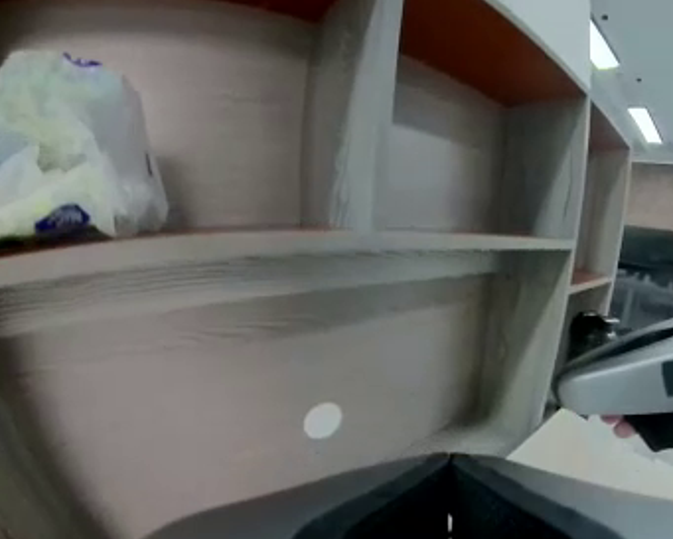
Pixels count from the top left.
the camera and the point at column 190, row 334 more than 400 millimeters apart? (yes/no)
no
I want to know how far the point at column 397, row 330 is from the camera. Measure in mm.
375 millimeters
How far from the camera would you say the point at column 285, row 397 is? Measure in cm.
32.3 centimeters
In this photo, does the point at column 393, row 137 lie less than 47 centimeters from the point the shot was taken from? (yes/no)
yes
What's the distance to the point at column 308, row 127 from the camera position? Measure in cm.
28.0 centimeters
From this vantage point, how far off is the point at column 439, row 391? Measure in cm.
42.9 centimeters
